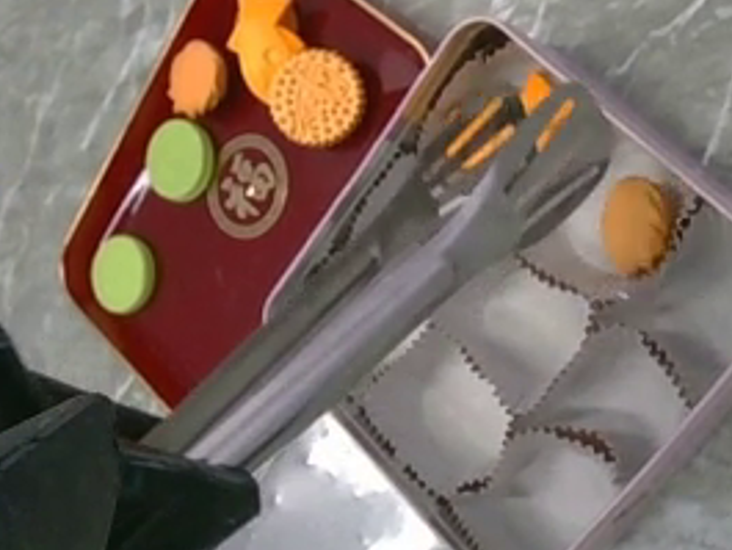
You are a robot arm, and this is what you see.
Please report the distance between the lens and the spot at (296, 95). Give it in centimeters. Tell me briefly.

From where the picture was taken, the spot at (296, 95) is about 54.5 cm away.

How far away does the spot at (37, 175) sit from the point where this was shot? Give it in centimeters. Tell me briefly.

Along the camera's viewing axis, the spot at (37, 175) is 69.3 cm out.

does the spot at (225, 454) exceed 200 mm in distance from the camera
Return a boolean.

true

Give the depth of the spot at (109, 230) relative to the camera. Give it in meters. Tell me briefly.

The range from the camera to the spot at (109, 230) is 0.646 m.

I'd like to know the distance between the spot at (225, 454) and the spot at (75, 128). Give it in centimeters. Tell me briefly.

The straight-line distance between the spot at (225, 454) and the spot at (75, 128) is 40.1 cm.

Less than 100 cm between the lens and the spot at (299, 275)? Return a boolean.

true

